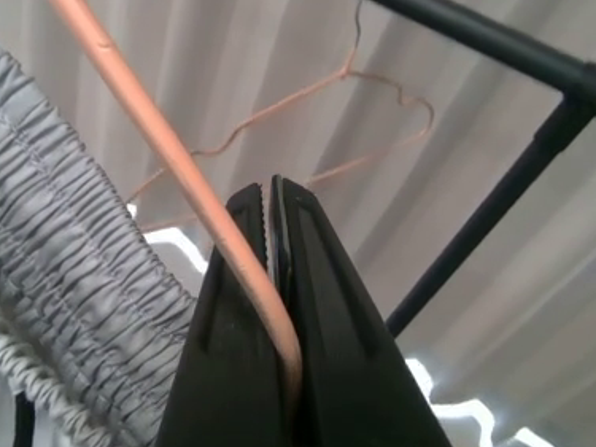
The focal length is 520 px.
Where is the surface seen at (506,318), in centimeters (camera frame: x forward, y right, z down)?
(129.7, 48.4, 22.5)

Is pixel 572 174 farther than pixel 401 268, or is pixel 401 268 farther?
pixel 401 268

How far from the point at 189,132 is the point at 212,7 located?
33.9cm

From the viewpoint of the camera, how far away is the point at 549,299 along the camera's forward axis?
120.6cm

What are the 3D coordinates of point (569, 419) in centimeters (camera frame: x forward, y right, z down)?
(139.0, 66.9, 48.8)

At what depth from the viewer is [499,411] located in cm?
147.2

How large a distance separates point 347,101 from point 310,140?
0.138m

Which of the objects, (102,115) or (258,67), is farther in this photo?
(102,115)

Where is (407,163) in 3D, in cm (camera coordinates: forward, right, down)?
(116.3, 23.2, -13.3)

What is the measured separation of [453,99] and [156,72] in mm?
713

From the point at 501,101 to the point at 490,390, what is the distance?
2.614ft

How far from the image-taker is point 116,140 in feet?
4.744

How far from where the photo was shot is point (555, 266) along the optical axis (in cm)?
117.8

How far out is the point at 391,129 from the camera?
3.729 ft

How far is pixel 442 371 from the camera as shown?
4.900 ft

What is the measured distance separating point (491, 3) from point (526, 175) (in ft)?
2.028

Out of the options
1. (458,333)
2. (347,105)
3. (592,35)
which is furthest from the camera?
(458,333)

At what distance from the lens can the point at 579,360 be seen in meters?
1.272

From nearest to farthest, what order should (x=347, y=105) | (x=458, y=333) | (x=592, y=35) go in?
1. (x=592, y=35)
2. (x=347, y=105)
3. (x=458, y=333)

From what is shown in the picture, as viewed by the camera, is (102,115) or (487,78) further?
(102,115)

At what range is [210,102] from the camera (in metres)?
1.272

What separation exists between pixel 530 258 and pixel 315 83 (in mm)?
607

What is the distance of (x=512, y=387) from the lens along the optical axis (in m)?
1.402
